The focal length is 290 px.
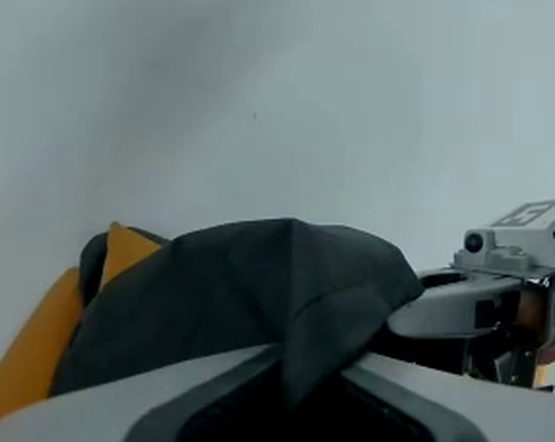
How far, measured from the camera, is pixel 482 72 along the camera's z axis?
581mm

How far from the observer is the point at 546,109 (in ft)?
2.209

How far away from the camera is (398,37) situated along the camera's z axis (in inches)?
20.00

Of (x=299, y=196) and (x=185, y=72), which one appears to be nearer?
(x=185, y=72)

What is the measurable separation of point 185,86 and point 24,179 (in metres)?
0.337

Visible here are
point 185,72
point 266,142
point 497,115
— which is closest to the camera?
point 185,72

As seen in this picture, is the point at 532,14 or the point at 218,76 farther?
the point at 532,14

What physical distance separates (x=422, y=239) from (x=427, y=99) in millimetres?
344

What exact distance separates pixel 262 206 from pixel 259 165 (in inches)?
3.10

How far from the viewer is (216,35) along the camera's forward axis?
43.7 cm

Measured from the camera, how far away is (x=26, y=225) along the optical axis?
458 mm

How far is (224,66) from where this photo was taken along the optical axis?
456 mm

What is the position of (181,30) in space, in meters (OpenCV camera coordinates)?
(-0.164, -0.315, 0.421)

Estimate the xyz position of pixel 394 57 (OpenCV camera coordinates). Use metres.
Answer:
(0.239, -0.337, 0.521)

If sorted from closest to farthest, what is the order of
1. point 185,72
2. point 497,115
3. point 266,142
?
1. point 185,72
2. point 266,142
3. point 497,115

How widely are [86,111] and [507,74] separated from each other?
0.978 m

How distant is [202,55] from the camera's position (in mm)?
442

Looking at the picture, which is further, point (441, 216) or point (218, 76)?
point (441, 216)

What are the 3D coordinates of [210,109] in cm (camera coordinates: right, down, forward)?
(-11.6, -19.0, 47.5)

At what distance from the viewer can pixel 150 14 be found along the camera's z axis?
0.400 m

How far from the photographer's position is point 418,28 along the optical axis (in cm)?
50.9

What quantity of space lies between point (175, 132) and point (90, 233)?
0.797 feet

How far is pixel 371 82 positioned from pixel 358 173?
7.41 inches
